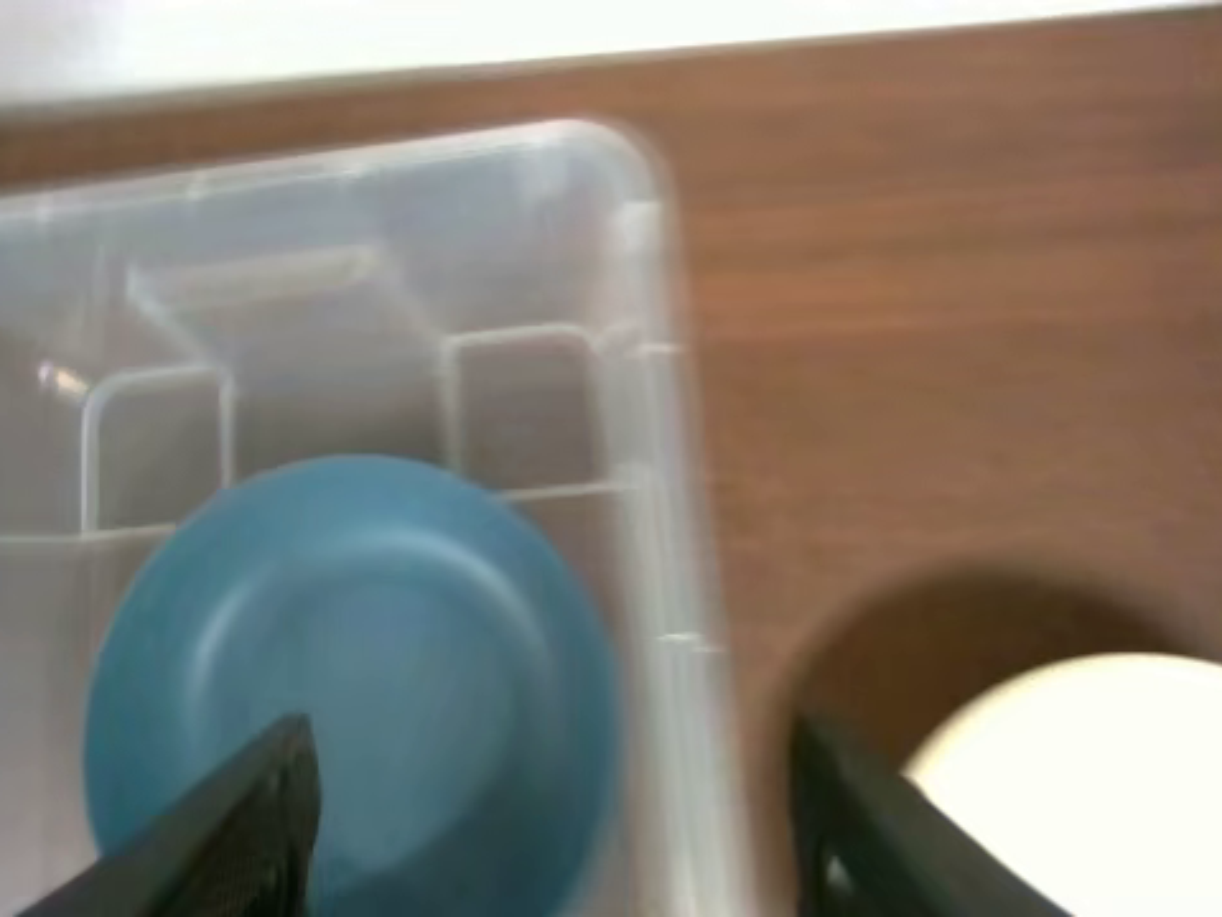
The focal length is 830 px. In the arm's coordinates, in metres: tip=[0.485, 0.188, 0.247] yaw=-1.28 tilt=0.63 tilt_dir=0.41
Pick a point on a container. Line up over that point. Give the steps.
Container: at (75, 352)
Where the gripper would land: (590, 665)
Gap right in the picture ≈ -0.227 m
Gap up in the picture ≈ 0.132 m
Picture right, in the arm's axes = (cos(yaw), sin(yaw)) = (cos(-1.28), sin(-1.28)) = (0.287, -0.958)
Picture up, in the arm's axes = (-sin(yaw), cos(yaw)) = (0.958, 0.287)
Move = gap right * picture right + gap up * picture up = -0.227 * (0.287, -0.958) + 0.132 * (0.958, 0.287) = (0.061, 0.255) m
Target = tip + move = (0.485, 0.188) + (0.061, 0.255) = (0.546, 0.443) m
Distance to move = sqrt(0.061^2 + 0.255^2) = 0.262 m
Lined up already (within 0.02 m)? 0.262 >= 0.02, so no
